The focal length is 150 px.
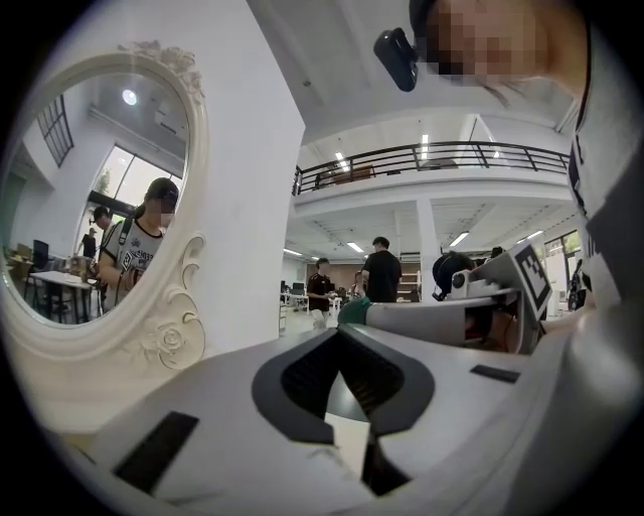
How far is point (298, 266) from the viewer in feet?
12.711

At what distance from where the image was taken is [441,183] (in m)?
1.875

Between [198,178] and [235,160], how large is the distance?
17.8cm

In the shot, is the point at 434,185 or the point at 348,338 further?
the point at 434,185

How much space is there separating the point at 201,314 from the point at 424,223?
7.988 feet

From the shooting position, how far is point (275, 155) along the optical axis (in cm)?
54.6

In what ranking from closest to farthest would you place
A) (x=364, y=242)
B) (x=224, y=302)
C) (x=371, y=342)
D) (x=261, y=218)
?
(x=371, y=342) → (x=224, y=302) → (x=261, y=218) → (x=364, y=242)

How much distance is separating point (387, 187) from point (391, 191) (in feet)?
0.320

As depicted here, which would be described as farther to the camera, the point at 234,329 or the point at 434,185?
the point at 434,185

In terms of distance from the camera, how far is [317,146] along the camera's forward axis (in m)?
2.963

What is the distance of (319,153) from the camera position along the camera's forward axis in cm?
309.2

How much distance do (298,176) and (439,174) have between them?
2743 mm

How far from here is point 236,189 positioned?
402 millimetres

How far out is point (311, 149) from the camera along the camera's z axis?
305.6 cm

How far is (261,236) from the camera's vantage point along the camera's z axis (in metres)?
0.500

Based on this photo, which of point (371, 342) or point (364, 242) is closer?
point (371, 342)

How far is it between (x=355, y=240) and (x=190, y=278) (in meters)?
3.637

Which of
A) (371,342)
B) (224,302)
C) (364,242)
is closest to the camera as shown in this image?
(371,342)

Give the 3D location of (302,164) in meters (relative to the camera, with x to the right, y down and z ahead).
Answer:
(-0.626, -2.248, 3.346)

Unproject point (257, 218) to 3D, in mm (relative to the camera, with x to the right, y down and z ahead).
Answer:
(-242, -132, 481)

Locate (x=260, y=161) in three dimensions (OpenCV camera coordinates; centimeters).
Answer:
(-24.9, -34.9, 47.6)

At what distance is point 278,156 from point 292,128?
24.8 cm

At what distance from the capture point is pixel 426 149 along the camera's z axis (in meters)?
2.252
